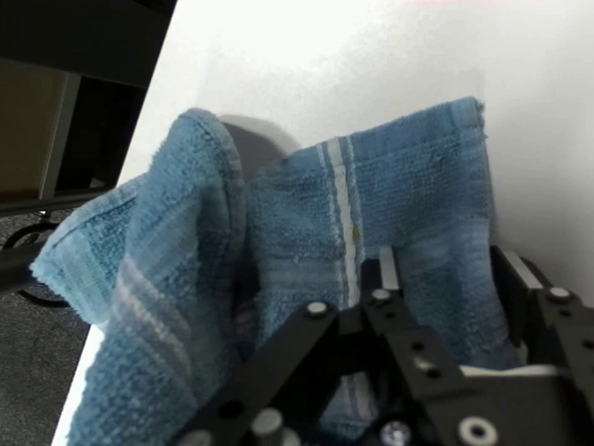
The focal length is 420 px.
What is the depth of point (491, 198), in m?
0.166
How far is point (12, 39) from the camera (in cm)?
32.4
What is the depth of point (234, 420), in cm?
8.1
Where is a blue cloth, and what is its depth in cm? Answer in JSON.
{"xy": [385, 186], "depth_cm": 16.9}
